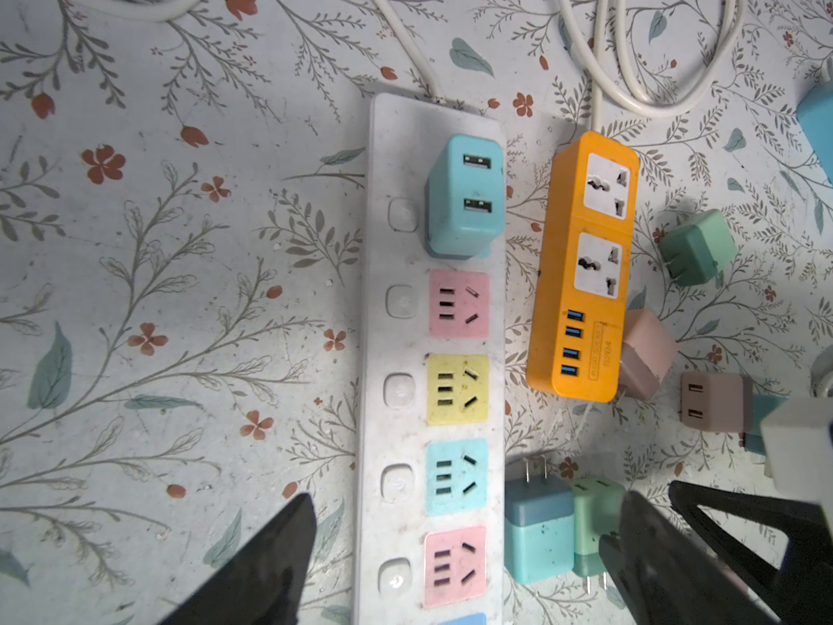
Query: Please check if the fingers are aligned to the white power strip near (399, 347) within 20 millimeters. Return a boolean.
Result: false
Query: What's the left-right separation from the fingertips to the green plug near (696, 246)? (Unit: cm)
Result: right: 17.1 centimeters
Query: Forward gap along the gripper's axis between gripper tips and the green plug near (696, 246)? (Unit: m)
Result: 0.188 meters
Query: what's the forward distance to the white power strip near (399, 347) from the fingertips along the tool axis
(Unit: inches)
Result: 3.5 inches
